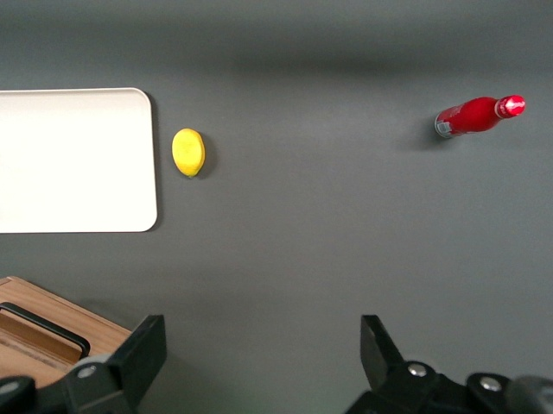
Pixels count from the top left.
What depth would a depth sensor at the camera report for the cabinet at pixel (44, 331), in meters? A rough figure will do. Just the number.
Answer:
0.56
What depth would a depth sensor at the camera report for the spot at pixel (28, 76), in meters? A rough figure will do. Just the number.
Answer:
0.61
What depth would a depth sensor at the camera report for the spot at pixel (470, 191), in meters? A rough figure will do. Just the number.
Answer:
0.63
What depth would a depth sensor at the camera report for the spot at pixel (251, 158), in meters? A rough figure will do. Just the number.
Answer:
0.63
What depth would a depth sensor at the camera report for the spot at pixel (161, 269), in meters? A rough figure will do. Just the number.
Answer:
0.65
What depth would a depth sensor at the camera report for the spot at pixel (319, 262), in meters? A rough figure will do. Just the number.
Answer:
0.65
How far back from the lens is the spot at pixel (530, 365), in meters? A rough figure will do. Just the number.
Answer:
0.67
Checking: how far is the spot at pixel (354, 370) from the cabinet at pixel (44, 331), in meters? A rough figure will do. Just the number.
Answer:
0.58
